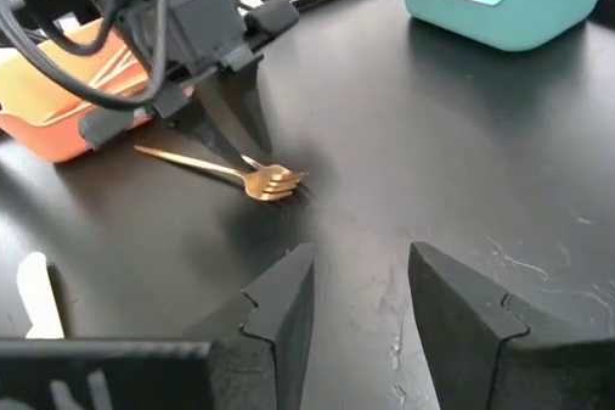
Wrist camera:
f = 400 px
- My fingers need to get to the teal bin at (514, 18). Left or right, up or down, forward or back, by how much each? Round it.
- Right: 16 centimetres, up: 8 centimetres, forward: 30 centimetres.
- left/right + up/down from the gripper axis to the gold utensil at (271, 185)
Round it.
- Left: 5 centimetres, down: 5 centimetres.
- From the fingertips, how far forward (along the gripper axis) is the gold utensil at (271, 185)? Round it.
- About 21 centimetres.
